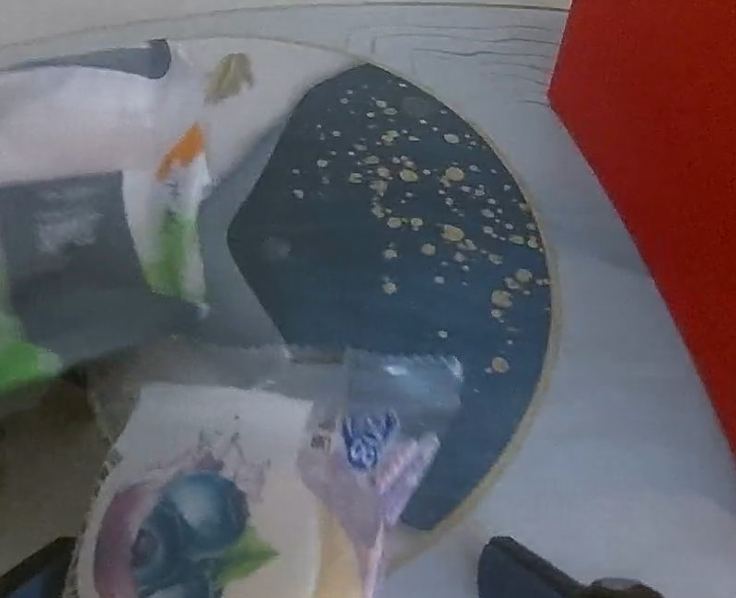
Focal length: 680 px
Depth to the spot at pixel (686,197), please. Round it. 20 centimetres
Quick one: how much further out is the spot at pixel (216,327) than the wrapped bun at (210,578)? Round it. 9 centimetres
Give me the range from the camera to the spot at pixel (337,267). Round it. 21 centimetres
